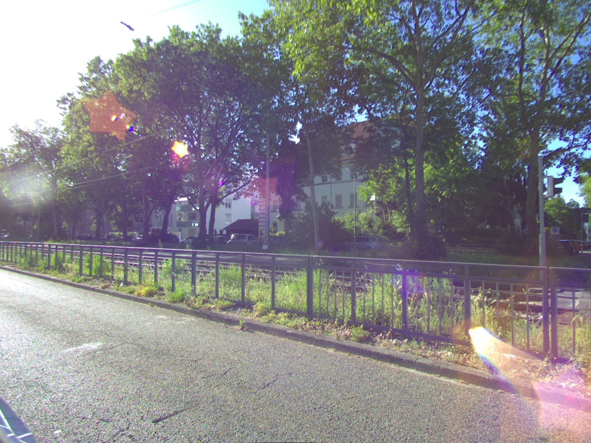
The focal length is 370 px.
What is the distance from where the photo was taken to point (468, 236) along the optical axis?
3788 cm

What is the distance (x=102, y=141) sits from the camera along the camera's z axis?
1183 inches

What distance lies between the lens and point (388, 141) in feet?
74.8

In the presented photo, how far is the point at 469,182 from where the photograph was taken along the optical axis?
112 feet

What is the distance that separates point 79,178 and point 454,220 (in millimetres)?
46185

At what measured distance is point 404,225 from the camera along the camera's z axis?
3757cm

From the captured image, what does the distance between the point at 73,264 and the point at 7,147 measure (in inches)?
2131

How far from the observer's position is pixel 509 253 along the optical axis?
21385 millimetres

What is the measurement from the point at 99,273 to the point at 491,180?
36.2m

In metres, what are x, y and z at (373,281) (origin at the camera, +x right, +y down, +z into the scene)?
(2.64, 1.94, 12.45)

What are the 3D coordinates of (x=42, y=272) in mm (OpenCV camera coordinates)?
(-8598, 1691, 12349)

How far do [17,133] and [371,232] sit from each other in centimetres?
5226

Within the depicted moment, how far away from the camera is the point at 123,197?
157 ft

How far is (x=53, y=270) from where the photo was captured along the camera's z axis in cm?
1201

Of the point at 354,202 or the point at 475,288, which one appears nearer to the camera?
the point at 475,288

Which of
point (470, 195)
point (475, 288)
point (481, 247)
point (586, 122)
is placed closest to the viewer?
point (475, 288)

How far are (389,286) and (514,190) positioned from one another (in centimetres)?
3978

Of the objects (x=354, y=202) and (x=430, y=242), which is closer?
(x=430, y=242)

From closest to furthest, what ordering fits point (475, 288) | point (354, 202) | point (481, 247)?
point (475, 288) < point (481, 247) < point (354, 202)

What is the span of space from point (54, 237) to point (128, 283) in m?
60.5

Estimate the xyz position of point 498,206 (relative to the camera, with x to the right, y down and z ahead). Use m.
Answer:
(20.56, -1.44, 37.86)

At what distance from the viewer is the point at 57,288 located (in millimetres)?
9533
